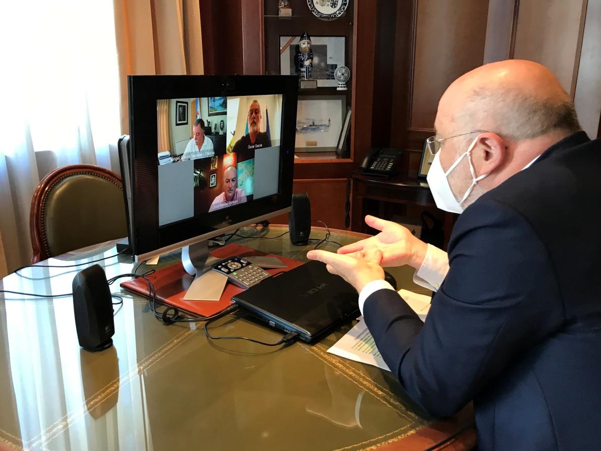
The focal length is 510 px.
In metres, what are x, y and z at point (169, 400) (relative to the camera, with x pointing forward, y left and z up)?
(0.92, 0.24, -0.32)

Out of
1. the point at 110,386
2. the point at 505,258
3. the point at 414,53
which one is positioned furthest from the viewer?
the point at 414,53

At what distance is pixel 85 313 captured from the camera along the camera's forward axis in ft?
3.50

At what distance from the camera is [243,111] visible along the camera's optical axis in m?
1.43

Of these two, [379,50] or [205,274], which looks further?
[379,50]

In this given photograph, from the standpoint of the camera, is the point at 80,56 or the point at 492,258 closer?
the point at 492,258

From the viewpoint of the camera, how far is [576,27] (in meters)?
2.14

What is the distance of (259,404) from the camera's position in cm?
92

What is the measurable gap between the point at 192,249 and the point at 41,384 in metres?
0.57

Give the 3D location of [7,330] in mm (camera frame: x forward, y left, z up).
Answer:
(1176, 676, -243)

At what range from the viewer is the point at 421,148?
287cm

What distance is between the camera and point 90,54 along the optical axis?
2459mm

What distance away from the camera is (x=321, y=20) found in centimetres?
268

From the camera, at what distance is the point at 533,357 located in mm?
831

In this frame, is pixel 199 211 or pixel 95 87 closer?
pixel 199 211

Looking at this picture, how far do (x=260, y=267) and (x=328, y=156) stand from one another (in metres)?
1.44

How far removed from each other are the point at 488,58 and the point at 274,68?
1078 mm

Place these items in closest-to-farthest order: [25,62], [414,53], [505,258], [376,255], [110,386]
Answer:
[505,258], [110,386], [376,255], [25,62], [414,53]

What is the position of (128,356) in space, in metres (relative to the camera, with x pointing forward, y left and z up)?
(1.07, 0.36, -0.28)

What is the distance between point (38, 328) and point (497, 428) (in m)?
1.00

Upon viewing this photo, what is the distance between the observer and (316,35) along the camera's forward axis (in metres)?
2.70

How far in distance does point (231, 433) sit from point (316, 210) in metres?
2.04

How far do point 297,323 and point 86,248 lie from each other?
0.96 metres
